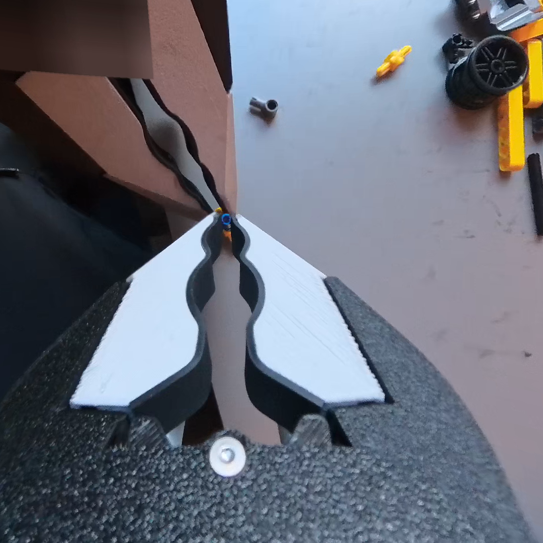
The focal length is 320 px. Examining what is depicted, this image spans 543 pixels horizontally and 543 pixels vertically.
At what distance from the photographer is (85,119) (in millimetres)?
104

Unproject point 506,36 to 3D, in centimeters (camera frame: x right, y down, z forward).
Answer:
(12.1, -12.5, 17.9)

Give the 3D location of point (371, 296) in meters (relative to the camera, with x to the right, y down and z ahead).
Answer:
(0.053, 0.013, 0.187)

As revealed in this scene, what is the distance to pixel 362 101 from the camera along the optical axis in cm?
18.7

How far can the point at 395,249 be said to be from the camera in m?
0.190

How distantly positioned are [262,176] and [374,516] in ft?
0.513

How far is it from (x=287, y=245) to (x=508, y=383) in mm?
142

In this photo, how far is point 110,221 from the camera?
333 mm

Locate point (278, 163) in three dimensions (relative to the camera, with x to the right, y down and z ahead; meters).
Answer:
(0.002, -0.062, 0.179)

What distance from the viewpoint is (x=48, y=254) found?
0.253m

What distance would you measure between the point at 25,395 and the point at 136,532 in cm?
3.7

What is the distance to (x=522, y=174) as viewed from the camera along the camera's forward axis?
20.2cm

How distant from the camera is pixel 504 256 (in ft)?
0.654

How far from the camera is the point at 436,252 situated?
0.193 m

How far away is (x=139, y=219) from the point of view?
327mm

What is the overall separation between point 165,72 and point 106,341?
0.309 feet
